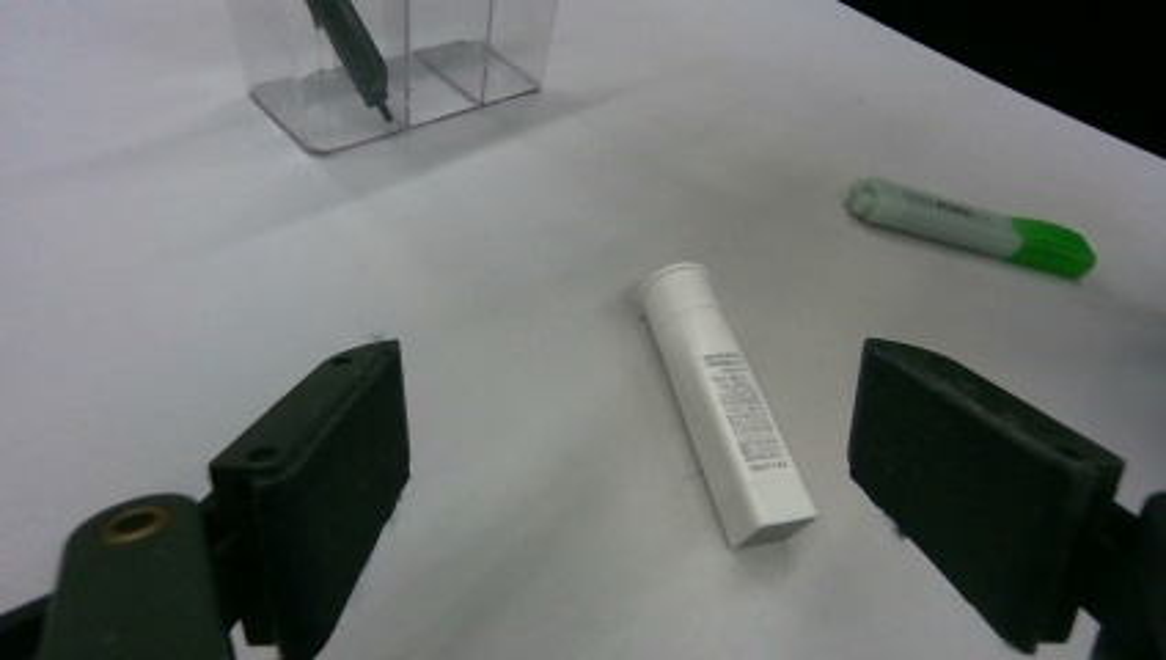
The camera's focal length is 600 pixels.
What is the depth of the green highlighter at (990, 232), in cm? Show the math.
Real size: about 12.3 cm
Opposite edges: (848, 195), (1095, 260)
Size in the image = sqrt((1095 - 848)^2 + (260 - 195)^2) = 255 px
Distance from the camera = focal length * real size / size in the image = 600 * 12.3 / 255 = 28.9 cm
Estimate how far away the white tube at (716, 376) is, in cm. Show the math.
Real size: about 8.9 cm
Opposite edges: (676, 265), (775, 537)
Size in the image = sqrt((775 - 676)^2 + (537 - 265)^2) = 289 px
Distance from the camera = focal length * real size / size in the image = 600 * 8.9 / 289 = 18.5 cm
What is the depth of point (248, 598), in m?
0.065
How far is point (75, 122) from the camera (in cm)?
22.1
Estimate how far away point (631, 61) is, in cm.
35.2
